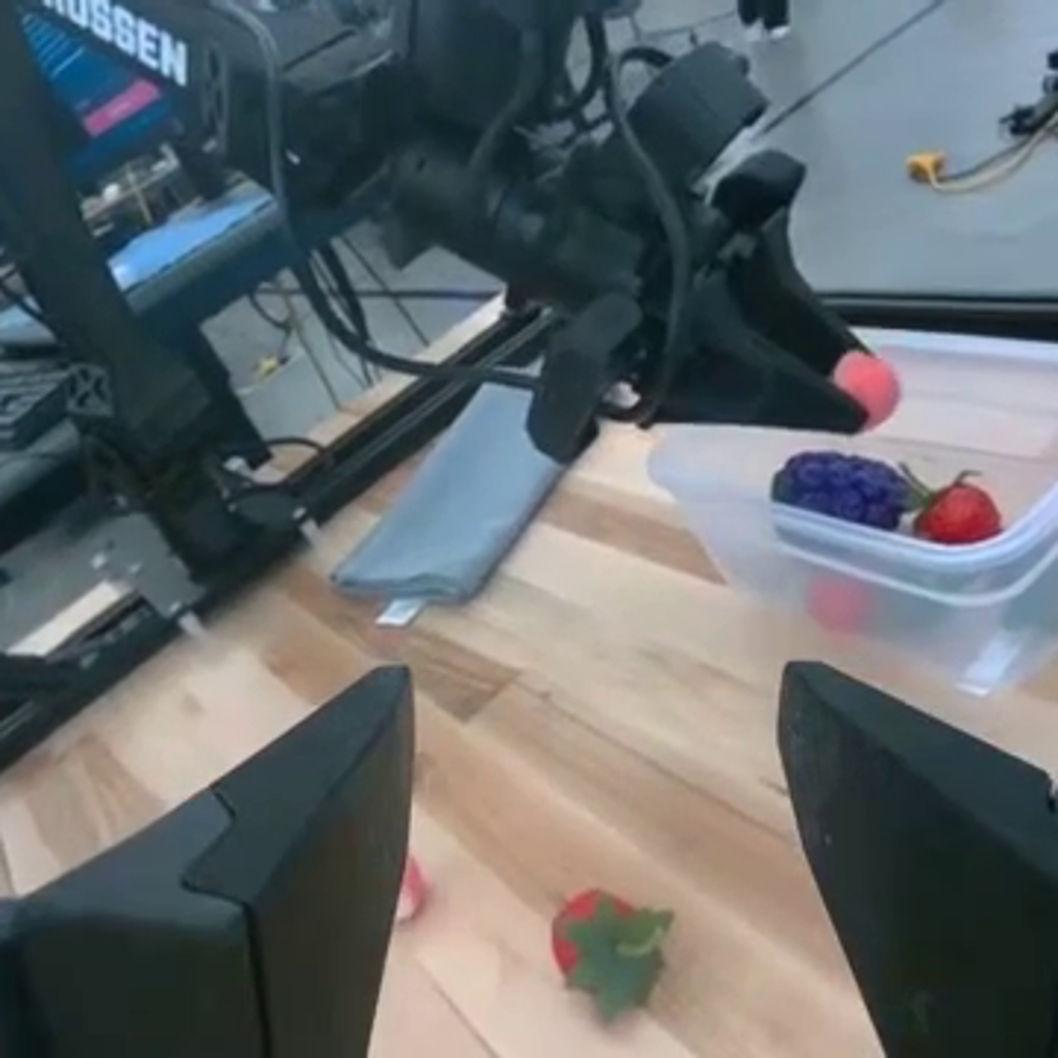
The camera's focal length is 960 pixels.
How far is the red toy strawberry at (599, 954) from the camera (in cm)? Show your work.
Physical size ~ 3.6 cm
Opposite edges: (554, 940), (657, 973)
Apparent size = sqrt((657 - 554)**2 + (973 - 940)**2) = 108 px
Depth = focal length * physical size / apparent size = 960 * 3.6 / 108 = 32.0 cm
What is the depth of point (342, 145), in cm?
38.2
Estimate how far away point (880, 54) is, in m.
4.126
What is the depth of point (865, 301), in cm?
61.0
